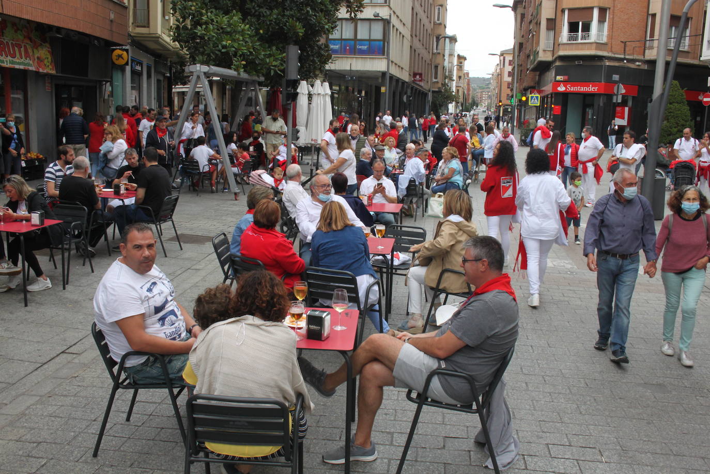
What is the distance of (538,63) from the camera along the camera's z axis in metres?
46.2

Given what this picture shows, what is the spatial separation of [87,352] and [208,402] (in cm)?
289

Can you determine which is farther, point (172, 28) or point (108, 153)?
point (172, 28)

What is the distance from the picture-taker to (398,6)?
43.6 meters

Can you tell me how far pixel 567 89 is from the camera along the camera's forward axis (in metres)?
40.0

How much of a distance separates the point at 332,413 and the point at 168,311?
142cm

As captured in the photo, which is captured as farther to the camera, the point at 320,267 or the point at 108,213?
the point at 108,213

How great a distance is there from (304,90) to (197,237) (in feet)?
28.8

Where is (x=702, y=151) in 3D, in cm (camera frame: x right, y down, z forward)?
(936, -229, 1772)

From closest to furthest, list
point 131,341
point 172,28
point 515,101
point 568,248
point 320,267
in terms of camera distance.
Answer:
point 131,341 < point 320,267 < point 568,248 < point 172,28 < point 515,101

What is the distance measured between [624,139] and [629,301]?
840cm

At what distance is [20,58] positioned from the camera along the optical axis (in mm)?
15109

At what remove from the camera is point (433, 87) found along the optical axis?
7906cm

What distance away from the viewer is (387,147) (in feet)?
51.0

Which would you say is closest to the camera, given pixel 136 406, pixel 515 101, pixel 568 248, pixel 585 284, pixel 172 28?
pixel 136 406

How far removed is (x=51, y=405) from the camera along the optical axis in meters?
4.72

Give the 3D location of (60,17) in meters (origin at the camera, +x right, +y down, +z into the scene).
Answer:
(-6.83, -5.08, 15.27)

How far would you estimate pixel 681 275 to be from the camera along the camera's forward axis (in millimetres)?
5945

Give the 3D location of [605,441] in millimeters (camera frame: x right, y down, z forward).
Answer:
(1701, 1385, 4461)

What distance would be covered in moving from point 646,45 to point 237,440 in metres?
41.8

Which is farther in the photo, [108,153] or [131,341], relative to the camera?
[108,153]

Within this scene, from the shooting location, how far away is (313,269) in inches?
219

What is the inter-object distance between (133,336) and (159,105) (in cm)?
2682
